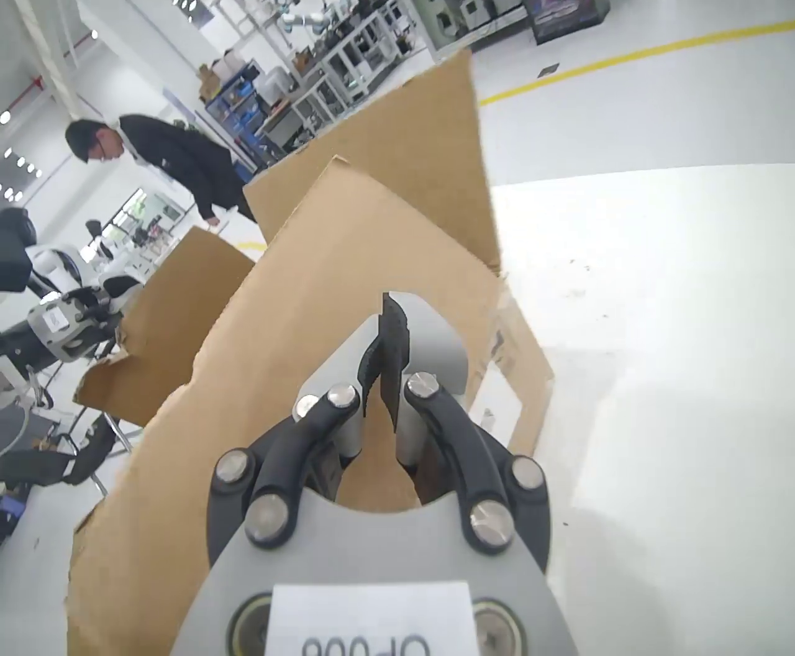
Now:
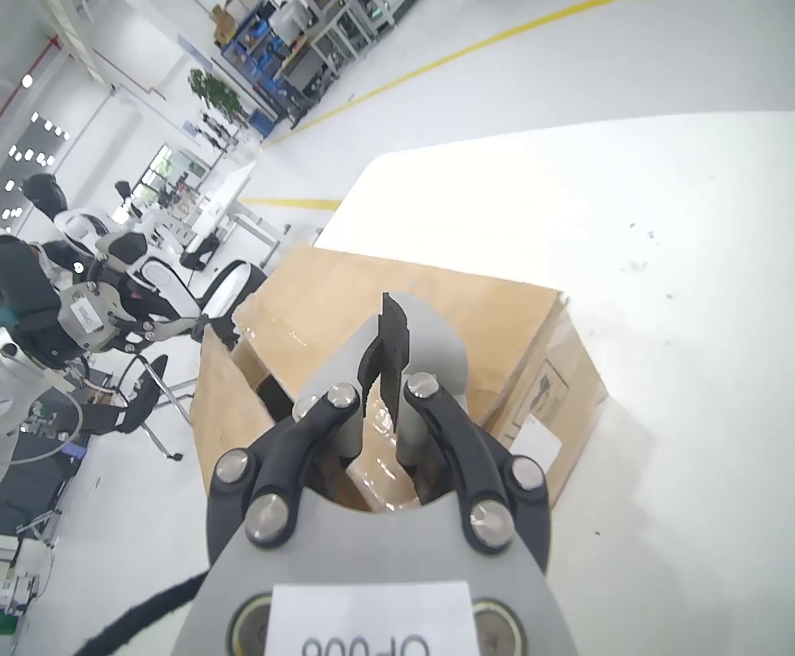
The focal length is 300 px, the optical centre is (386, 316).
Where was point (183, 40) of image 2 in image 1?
[168, 92]
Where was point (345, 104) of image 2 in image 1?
hidden
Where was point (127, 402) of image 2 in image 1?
[76, 450]
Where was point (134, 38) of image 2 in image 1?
[119, 87]
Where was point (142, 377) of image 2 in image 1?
[96, 422]
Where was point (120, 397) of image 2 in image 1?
[69, 444]
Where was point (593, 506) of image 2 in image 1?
[557, 499]
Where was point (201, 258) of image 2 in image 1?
hidden
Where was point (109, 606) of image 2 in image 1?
out of view
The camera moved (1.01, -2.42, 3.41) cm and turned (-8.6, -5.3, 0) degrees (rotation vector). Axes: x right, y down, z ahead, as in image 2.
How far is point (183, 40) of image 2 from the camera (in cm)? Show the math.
Same point in image 1: (168, 92)
Lens distortion: too large to triangulate
Depth by eye: about 453.0 cm
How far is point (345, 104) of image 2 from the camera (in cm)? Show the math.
Same point in image 1: hidden, so can't triangulate
Depth by eye: about 337.7 cm
